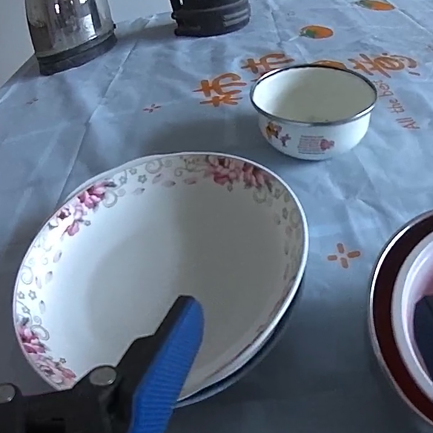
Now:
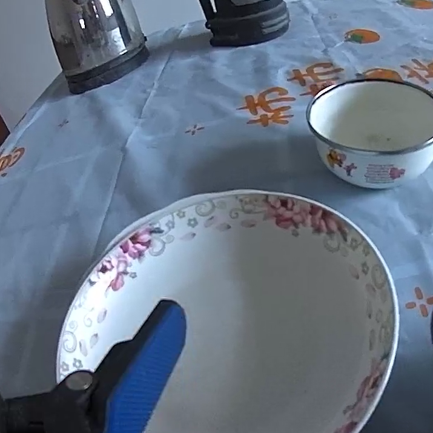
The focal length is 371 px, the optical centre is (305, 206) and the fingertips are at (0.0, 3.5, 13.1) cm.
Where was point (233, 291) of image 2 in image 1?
[174, 238]
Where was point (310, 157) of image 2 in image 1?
[253, 133]
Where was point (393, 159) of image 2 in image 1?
[324, 131]
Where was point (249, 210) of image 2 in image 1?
[191, 169]
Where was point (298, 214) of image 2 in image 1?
[233, 171]
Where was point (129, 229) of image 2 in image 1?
[86, 183]
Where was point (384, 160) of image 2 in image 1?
[315, 132]
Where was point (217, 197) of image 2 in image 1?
[165, 157]
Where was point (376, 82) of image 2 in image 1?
[318, 68]
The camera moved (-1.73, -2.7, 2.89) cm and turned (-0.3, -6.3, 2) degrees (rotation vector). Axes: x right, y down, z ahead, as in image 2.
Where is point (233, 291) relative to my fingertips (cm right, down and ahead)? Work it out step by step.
Same point in image 1: (174, 238)
Lens distortion: small
Corrected for the turn = (174, 238) rotated by (0.3, 6.3, -2) degrees = (219, 239)
Disparity in y = 239 − 291 = -52 px
Pixels from centre = 239 − 206 = 33 px
Depth = (focal length × move down − pixels from centre × move ahead) ÷ disparity = (371 × (-2.7) − 33 × 2.89) ÷ (-52) = (-1001.7 − 95.37) ÷ (-52) = -1097.07 ÷ (-52) = 21.1 cm
Right of the camera ≈ -4.3 cm
Down from the camera ≈ 5.0 cm
From the fingertips = (right, down, depth) − fingertips = (-4.3, 5.0, 21.1) − (0.0, 3.5, 13.1) = (-4.3, 1.5, 8.0) cm
Between the fingers? no
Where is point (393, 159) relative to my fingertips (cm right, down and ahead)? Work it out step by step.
Same point in image 1: (324, 131)
Lens distortion: small
Corrected for the turn = (324, 131) rotated by (0.3, 6.3, -2) degrees = (363, 127)
Disparity in y = 127 − 159 = -32 px
Pixels from centre = 127 − 206 = -79 px
Depth = (focal length × move down − pixels from centre × move ahead) ÷ disparity = (371 × (-2.7) − (-79) × 2.89) ÷ (-32) = (-1001.7 − (-228.31)) ÷ (-32) = -773.39 ÷ (-32) = 24.2 cm
Right of the camera ≈ 5.9 cm
Down from the camera ≈ -3.1 cm
From the fingertips = (right, down, depth) − fingertips = (5.9, -3.1, 24.2) − (0.0, 3.5, 13.1) = (5.9, -6.6, 11.1) cm
Between the fingers? no
